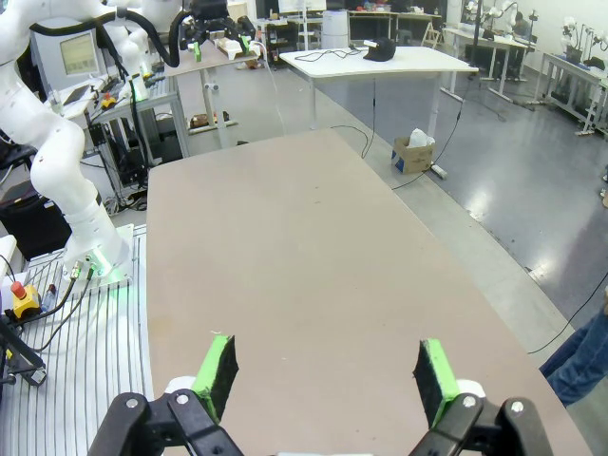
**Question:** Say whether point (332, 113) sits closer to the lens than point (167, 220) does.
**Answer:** No

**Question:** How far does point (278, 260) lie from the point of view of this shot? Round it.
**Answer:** 0.67 m.

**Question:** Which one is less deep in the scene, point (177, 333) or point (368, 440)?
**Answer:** The nearer one is point (368, 440).

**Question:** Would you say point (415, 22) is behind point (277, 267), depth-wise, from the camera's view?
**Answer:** Yes

